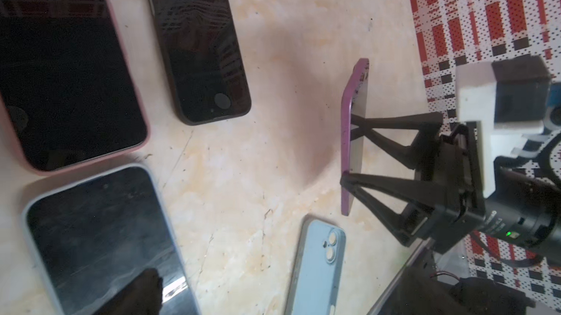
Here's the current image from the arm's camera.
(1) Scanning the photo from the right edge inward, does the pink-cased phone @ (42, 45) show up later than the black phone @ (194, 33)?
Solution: Yes
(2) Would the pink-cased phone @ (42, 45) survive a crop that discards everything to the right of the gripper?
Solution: Yes
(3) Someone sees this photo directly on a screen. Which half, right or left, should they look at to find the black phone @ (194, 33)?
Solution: Left
